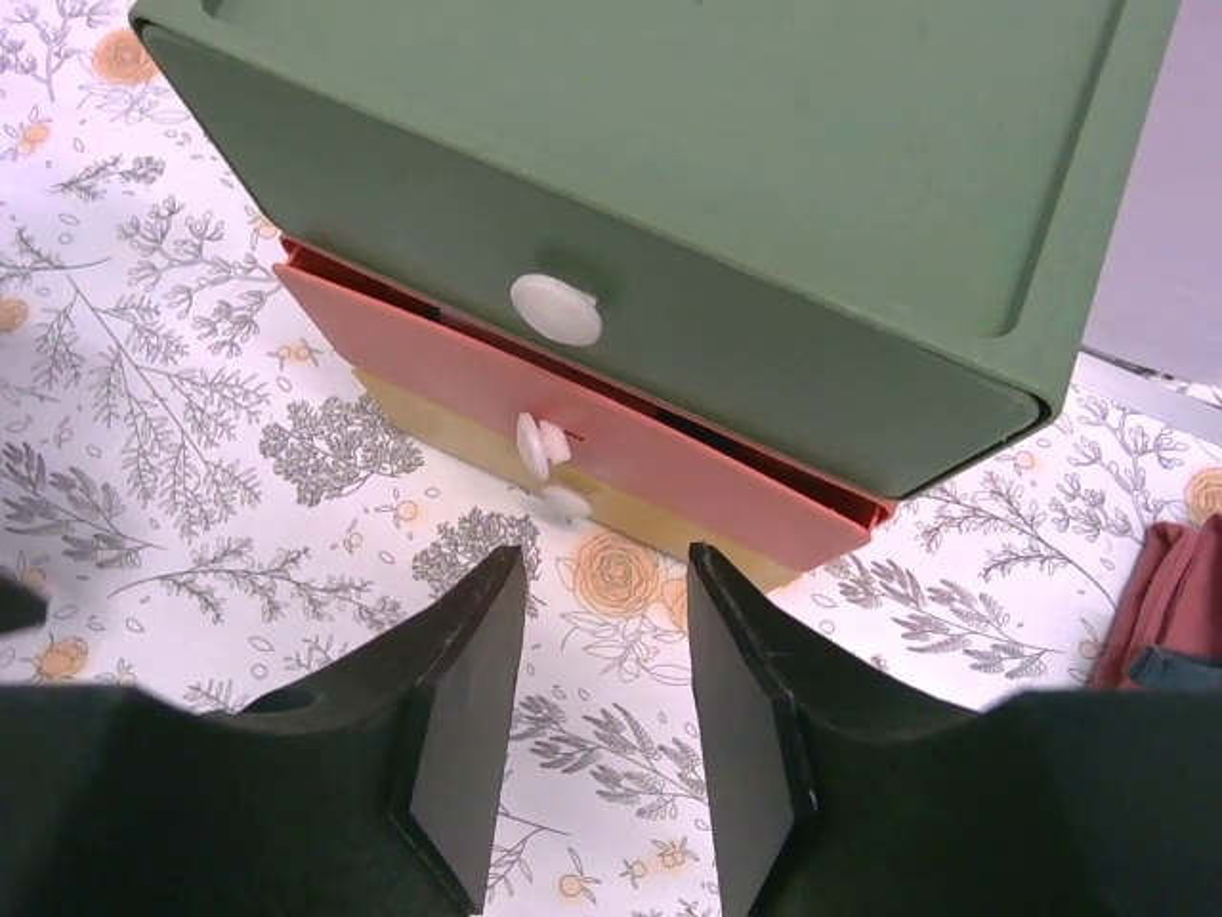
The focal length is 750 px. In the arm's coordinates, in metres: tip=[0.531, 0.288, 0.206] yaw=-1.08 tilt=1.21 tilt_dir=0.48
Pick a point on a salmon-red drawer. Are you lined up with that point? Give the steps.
Salmon-red drawer: pixel (631, 447)
Going straight down, the gripper lands at: (598, 654)
Offset right in the picture ~ 0.009 m
Offset up in the picture ~ 0.049 m
Picture right, in the arm's axes = (cos(yaw), sin(yaw)) = (cos(-1.08), sin(-1.08)) = (0.471, -0.882)
Picture up, in the arm's axes = (-sin(yaw), cos(yaw)) = (0.882, 0.471)
Move = offset right * picture right + offset up * picture up = 0.009 * (0.471, -0.882) + 0.049 * (0.882, 0.471) = (0.047, 0.015) m
Goal = tip + move = (0.531, 0.288) + (0.047, 0.015) = (0.578, 0.303) m
Distance to move = sqrt(0.047**2 + 0.015**2) = 0.049 m
Lined up (within 0.02 m)? 0.049 >= 0.02, so no
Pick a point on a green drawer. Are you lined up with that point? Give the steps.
Green drawer: pixel (833, 211)
Going straight down, the gripper lands at: (598, 654)
Offset right in the picture ~ 0.041 m
Offset up in the picture ~ 0.057 m
Picture right, in the arm's axes = (cos(yaw), sin(yaw)) = (cos(-1.08), sin(-1.08)) = (0.471, -0.882)
Picture up, in the arm's axes = (-sin(yaw), cos(yaw)) = (0.882, 0.471)
Move = offset right * picture right + offset up * picture up = 0.041 * (0.471, -0.882) + 0.057 * (0.882, 0.471) = (0.070, -0.009) m
Goal = tip + move = (0.531, 0.288) + (0.070, -0.009) = (0.601, 0.279) m
Distance to move = sqrt(0.070**2 + (-0.009)**2) = 0.071 m
Lined up (within 0.02 m)? 0.071 >= 0.02, so no
